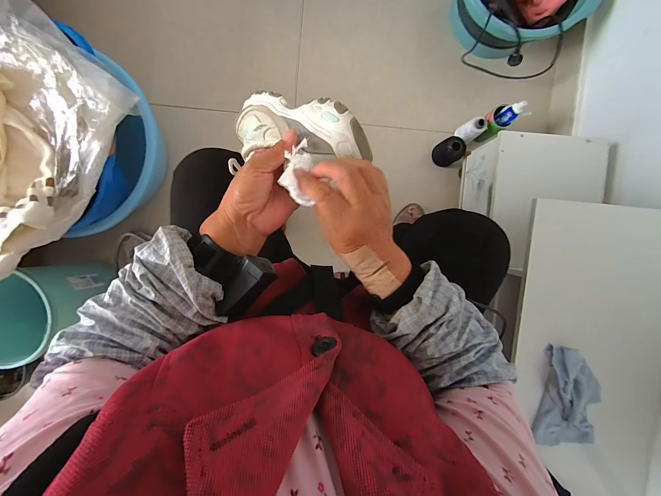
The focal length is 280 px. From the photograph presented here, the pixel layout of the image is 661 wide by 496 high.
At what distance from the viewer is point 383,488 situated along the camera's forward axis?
6.90 inches

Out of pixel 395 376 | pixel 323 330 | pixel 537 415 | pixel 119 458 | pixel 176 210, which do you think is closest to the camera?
pixel 119 458

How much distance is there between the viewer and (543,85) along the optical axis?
87.5cm

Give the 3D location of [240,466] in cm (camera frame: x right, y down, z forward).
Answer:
(-5.3, 12.9, 16.8)

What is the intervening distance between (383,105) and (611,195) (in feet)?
2.154

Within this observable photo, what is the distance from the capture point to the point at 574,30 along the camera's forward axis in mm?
782

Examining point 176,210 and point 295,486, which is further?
point 176,210

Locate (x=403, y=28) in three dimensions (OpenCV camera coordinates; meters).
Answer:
(0.236, -0.709, 0.916)

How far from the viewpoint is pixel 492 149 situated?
2.267 feet

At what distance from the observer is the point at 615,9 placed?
734 mm

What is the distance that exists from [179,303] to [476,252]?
44.7 cm

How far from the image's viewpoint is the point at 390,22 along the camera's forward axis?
0.913m

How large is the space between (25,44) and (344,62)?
0.719 m

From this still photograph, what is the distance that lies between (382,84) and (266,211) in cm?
78.0

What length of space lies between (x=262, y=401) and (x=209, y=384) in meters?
0.045

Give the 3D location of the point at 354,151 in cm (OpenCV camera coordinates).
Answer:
(2.7, -10.7, 31.7)

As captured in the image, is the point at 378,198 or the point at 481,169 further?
the point at 481,169

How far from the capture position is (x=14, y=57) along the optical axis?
55.1 centimetres

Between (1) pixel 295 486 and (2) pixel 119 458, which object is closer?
(2) pixel 119 458

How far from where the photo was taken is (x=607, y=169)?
665 millimetres

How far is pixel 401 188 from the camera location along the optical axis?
2.951 ft

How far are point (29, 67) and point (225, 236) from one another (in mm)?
599

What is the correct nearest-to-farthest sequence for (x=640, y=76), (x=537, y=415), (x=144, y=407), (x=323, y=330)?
1. (x=144, y=407)
2. (x=323, y=330)
3. (x=537, y=415)
4. (x=640, y=76)
